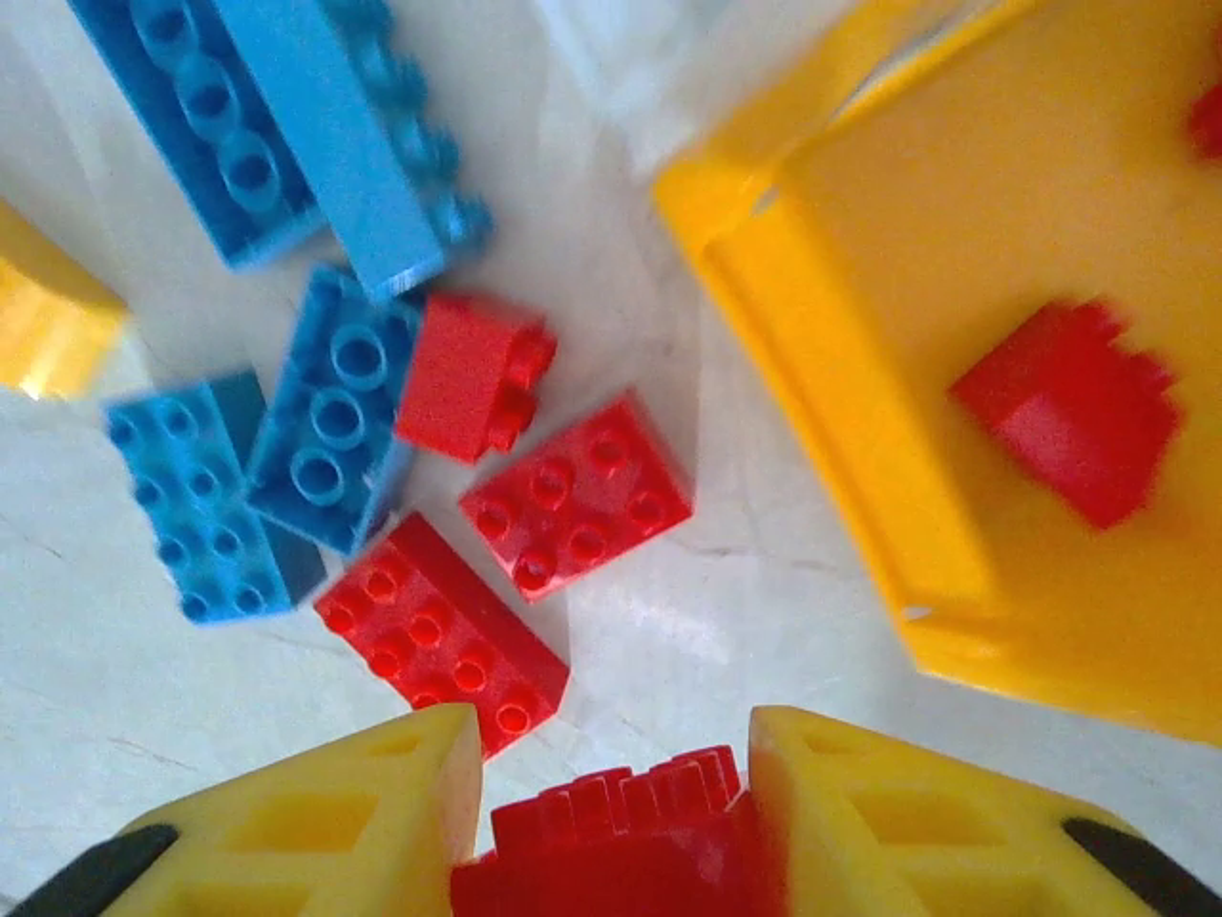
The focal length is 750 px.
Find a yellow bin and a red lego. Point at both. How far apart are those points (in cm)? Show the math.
Yellow bin: at (875, 230), depth ≈ 16.1 cm
Red lego: at (604, 486), depth ≈ 17.2 cm
Gap in the image plane ≈ 8.1 cm
Depth gap = 17.2 − 16.1 = 1.1 cm
Straight-line distance = √(gap in the image plane² + depth gap²) = √(8.1² + 1.1²) = 8.2 cm
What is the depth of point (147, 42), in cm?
15.4
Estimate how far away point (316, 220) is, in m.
0.158
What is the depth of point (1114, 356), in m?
0.145
